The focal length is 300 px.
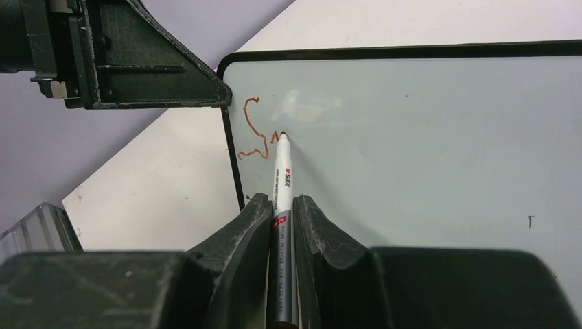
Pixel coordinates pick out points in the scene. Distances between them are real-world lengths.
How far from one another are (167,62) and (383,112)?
13.5 cm

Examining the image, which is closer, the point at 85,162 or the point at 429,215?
the point at 429,215

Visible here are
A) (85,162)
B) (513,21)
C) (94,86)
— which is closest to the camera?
(94,86)

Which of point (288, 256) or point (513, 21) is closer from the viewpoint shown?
point (288, 256)

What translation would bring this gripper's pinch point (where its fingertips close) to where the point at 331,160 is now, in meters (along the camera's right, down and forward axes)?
(0.030, -0.020, 0.041)

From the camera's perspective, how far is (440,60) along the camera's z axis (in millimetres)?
139

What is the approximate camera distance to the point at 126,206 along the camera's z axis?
0.434m

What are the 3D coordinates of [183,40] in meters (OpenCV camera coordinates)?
(-0.184, -0.217, 0.517)

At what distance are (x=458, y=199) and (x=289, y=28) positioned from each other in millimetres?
501

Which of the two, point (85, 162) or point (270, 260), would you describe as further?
point (85, 162)

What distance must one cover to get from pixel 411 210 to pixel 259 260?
12.5 cm

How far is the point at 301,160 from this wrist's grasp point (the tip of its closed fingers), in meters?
0.057

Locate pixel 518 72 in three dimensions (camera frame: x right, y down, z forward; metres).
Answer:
(0.099, -0.040, 0.127)

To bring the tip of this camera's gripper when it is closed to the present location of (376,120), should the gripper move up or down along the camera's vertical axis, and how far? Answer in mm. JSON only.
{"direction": "up", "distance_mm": 42}

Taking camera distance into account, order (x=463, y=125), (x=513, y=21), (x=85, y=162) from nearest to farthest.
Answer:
(x=463, y=125) < (x=513, y=21) < (x=85, y=162)

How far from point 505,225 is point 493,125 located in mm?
57

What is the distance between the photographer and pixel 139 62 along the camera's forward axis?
0.181 meters

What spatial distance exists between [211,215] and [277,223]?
273mm

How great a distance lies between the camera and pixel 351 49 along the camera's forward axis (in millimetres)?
157

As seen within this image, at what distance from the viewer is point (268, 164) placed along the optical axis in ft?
0.711

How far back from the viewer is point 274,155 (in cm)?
21.1

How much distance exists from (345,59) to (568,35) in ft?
1.290

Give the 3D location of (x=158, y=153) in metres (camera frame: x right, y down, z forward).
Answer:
(-0.209, -0.017, 0.478)

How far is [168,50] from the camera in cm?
18.4

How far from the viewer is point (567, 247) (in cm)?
14.8

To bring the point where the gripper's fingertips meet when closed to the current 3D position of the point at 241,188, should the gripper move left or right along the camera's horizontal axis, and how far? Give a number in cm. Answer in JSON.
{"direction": "left", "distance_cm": 3.6}

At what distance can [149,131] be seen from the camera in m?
0.518
